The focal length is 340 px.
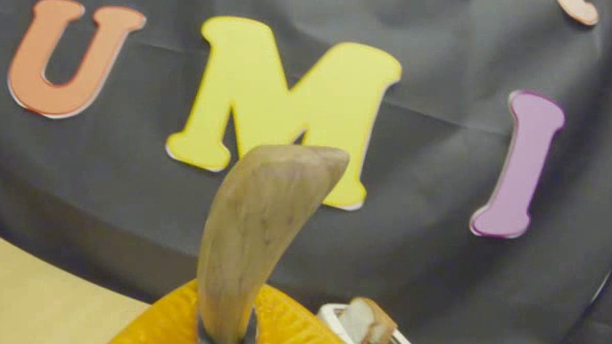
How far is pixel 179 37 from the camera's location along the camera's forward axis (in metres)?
0.55

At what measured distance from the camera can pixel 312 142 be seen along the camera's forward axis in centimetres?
54.0

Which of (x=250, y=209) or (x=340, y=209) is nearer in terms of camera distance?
(x=250, y=209)

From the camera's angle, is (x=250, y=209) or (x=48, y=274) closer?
(x=250, y=209)

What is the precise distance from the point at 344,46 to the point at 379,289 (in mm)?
473

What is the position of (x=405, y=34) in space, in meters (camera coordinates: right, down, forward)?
(0.191, -0.269, 0.550)

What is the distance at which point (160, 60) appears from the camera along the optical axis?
54.2cm

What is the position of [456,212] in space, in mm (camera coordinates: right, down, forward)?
(259, 78, 533)

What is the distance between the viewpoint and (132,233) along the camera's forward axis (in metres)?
0.53

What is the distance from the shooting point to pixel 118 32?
538mm

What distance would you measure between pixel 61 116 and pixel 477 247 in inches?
32.40

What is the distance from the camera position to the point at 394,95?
1.776 feet

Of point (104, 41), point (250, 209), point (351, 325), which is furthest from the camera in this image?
point (104, 41)

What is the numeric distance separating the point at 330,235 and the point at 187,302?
44.6 cm

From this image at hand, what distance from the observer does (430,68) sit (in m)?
0.54

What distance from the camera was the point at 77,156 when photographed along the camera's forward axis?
1.714 ft

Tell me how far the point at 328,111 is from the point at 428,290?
0.41 metres

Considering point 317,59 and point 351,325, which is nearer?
point 351,325

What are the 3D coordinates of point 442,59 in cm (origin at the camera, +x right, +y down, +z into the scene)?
(25.4, -21.6, 54.5)

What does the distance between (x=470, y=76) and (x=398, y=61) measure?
13.9 centimetres

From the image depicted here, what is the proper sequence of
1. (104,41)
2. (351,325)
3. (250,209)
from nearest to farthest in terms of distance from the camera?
(250,209) < (351,325) < (104,41)

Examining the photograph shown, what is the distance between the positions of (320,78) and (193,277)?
0.44 m

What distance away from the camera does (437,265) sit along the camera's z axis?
0.55 meters
